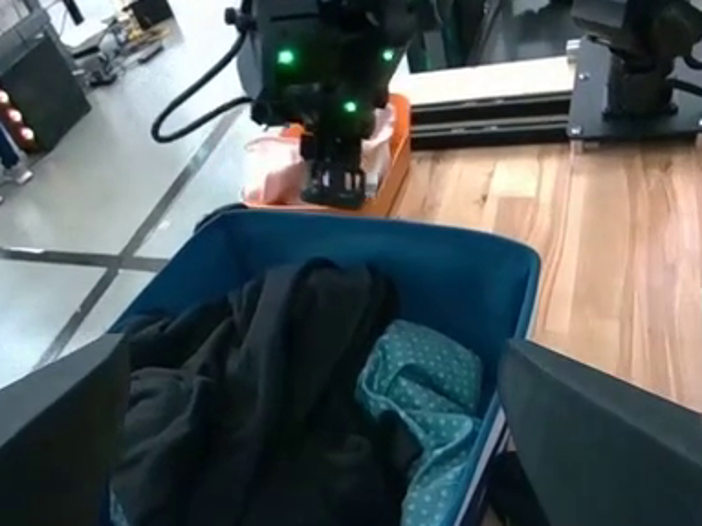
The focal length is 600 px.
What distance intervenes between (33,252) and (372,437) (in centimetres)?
253.6

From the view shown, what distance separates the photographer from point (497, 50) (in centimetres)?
256.6

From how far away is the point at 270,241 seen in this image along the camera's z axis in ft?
1.657

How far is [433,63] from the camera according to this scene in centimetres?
203.2

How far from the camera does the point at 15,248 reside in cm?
254.1

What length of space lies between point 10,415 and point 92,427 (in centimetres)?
1.7

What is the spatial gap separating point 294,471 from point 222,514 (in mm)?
51

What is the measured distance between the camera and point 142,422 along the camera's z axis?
0.351 m

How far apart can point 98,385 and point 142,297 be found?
0.403 m

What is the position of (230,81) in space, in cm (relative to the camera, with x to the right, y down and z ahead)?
(-67.4, -100.2, 322.9)

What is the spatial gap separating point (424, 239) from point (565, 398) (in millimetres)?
348

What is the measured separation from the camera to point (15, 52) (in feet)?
10.012

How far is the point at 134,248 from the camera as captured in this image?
2.293m

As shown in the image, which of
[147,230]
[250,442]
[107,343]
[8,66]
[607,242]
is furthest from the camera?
[8,66]

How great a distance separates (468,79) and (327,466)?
1.998 ft

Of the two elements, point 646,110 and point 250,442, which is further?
point 646,110

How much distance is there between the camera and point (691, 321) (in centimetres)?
48.4

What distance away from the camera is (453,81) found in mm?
826

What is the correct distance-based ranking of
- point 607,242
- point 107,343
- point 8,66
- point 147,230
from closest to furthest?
point 107,343 → point 607,242 → point 147,230 → point 8,66

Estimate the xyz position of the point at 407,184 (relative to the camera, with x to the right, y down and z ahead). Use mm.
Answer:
(62, -90, 699)

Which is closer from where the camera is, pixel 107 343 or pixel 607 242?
pixel 107 343

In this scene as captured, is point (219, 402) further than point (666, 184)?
No

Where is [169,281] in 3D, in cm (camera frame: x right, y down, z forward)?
(-15.3, 1.5, 48.2)
